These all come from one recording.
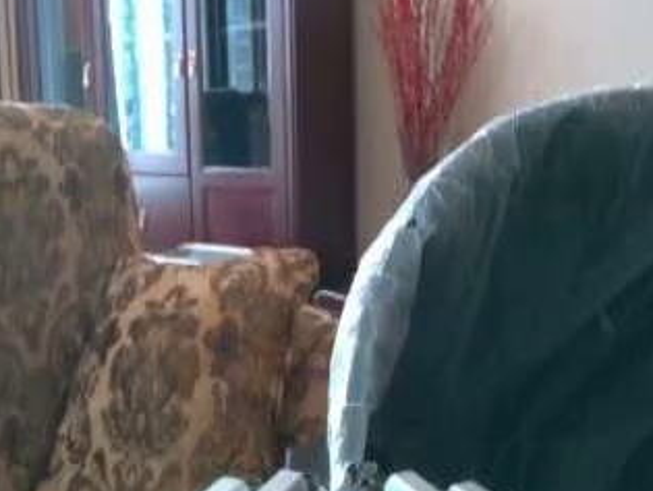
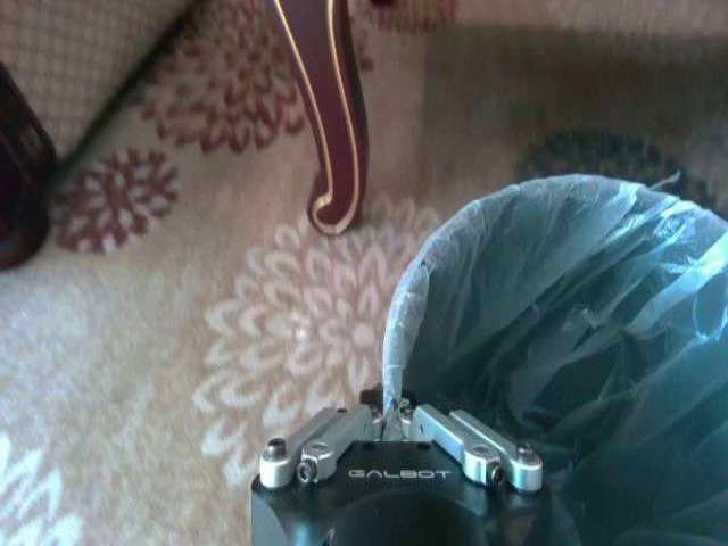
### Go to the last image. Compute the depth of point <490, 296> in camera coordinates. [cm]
23.5 cm, roughly.

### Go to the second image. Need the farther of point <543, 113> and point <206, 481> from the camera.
Point <543, 113> sits farther back.

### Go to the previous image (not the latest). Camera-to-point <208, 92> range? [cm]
About 250.0 cm.

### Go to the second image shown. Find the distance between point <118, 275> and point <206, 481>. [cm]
The distance is about 33.1 cm.

